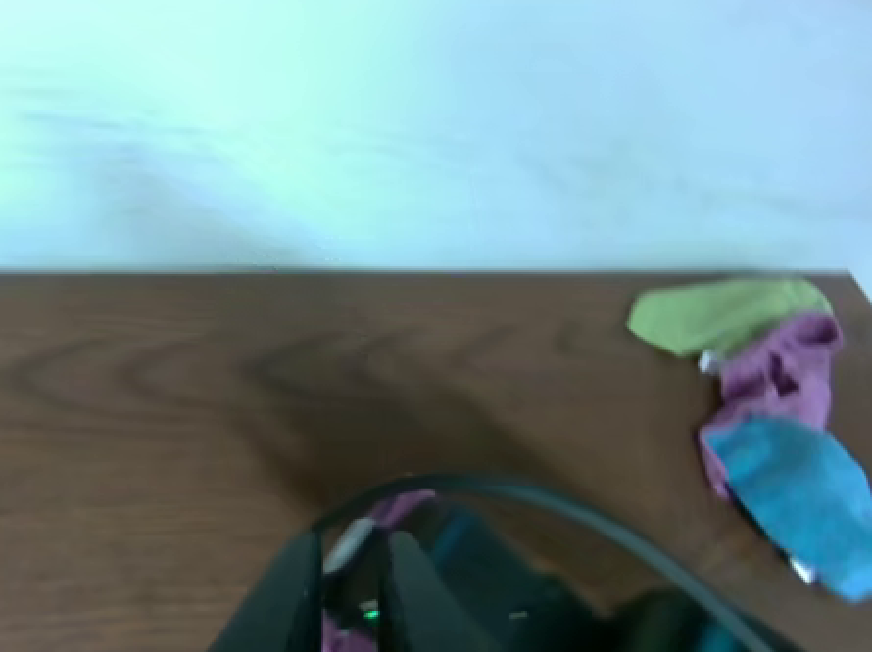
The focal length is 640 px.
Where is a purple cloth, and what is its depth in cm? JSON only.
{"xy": [775, 382], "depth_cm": 69.6}
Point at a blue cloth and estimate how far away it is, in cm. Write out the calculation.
Pixel: (839, 525)
Edge pixels: (775, 543), (841, 446)
Span in the image = sqrt((841 - 775)**2 + (543 - 446)**2) = 117 px
Real span ~ 11.0 cm
Depth = focal length * real span / span in the image = 640 * 11.0 / 117 = 60.2 cm
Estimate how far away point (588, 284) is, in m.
0.750
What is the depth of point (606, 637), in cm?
22.5
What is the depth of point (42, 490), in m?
0.471
